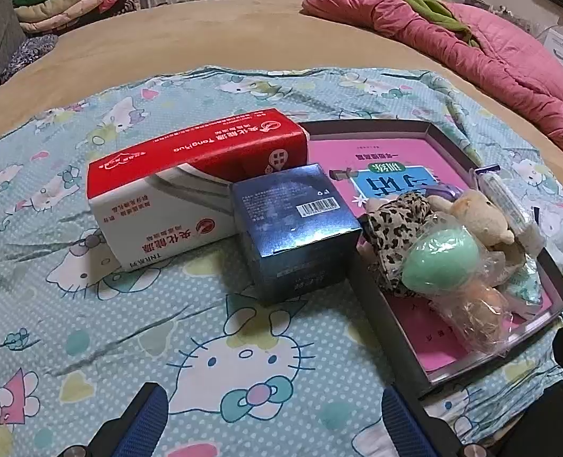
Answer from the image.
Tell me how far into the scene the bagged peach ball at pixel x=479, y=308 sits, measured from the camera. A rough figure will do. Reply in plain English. I'd say 8in.
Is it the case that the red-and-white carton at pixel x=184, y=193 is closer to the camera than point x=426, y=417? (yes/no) No
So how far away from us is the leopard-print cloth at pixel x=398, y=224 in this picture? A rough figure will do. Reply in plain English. Around 9in.
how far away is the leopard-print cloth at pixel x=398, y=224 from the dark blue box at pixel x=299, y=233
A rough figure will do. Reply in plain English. Around 3in, point to point.
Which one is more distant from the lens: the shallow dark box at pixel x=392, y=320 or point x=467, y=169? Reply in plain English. Point x=467, y=169 lies farther out.
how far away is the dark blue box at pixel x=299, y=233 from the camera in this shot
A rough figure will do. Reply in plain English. 8in.
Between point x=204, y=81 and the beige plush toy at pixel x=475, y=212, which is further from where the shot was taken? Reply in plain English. Point x=204, y=81 is deeper.
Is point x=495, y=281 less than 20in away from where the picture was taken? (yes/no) Yes
